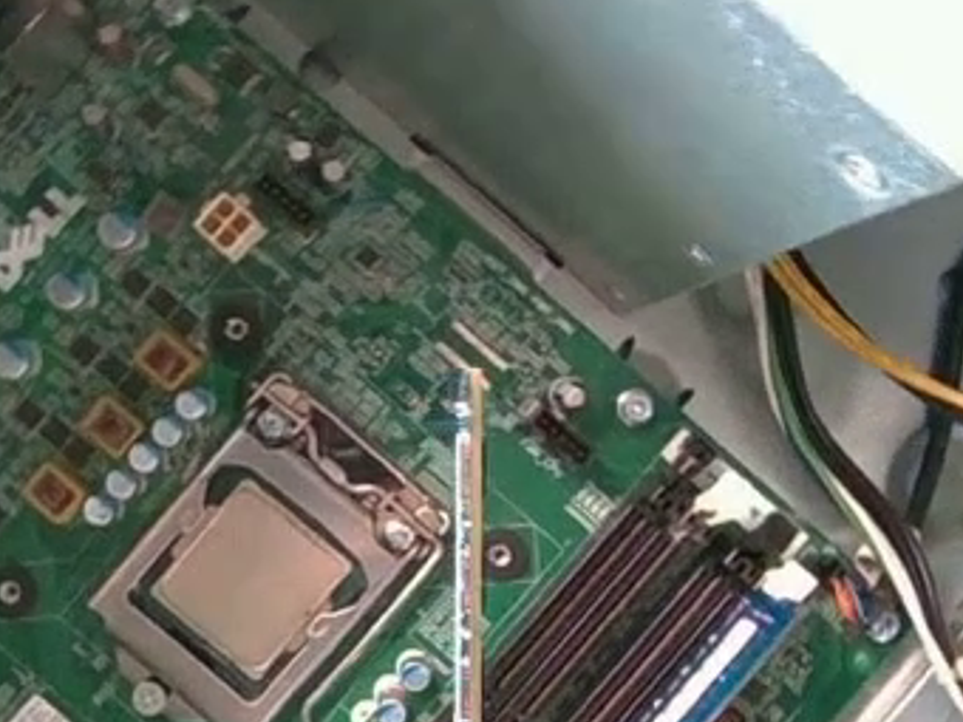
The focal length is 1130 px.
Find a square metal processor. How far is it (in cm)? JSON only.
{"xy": [250, 612], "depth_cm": 23.8}
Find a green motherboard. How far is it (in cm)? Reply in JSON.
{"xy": [151, 250], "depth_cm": 24.3}
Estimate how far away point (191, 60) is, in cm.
24.4
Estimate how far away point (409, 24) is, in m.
0.187
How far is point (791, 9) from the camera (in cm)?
10.3
